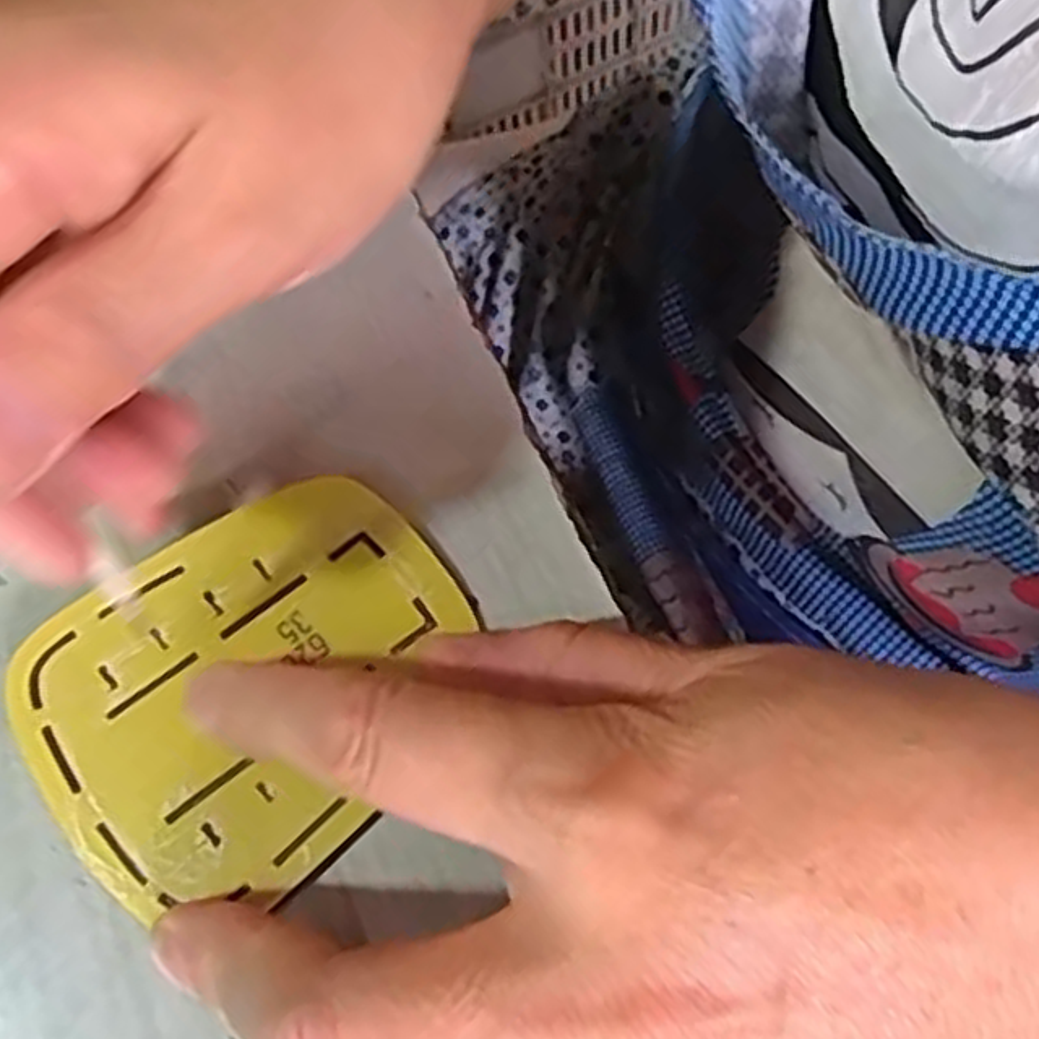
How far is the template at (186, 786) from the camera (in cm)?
20.5
